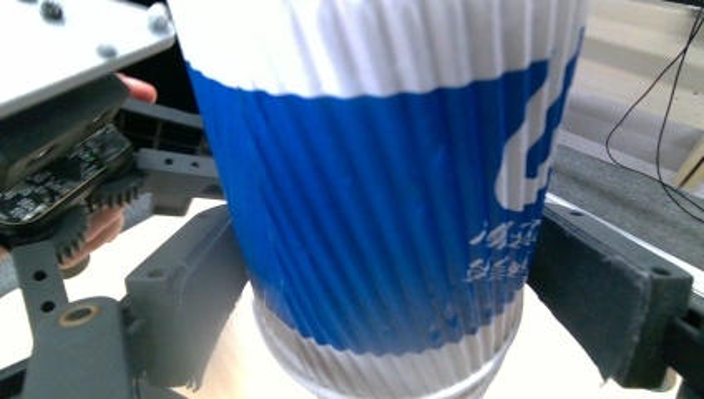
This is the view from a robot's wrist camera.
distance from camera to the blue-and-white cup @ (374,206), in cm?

5.2 cm

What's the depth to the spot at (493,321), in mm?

68 mm

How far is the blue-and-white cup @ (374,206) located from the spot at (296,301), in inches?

1.0 in

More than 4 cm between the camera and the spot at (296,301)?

Yes

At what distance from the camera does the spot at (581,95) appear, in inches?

57.2 in

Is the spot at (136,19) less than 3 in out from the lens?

No

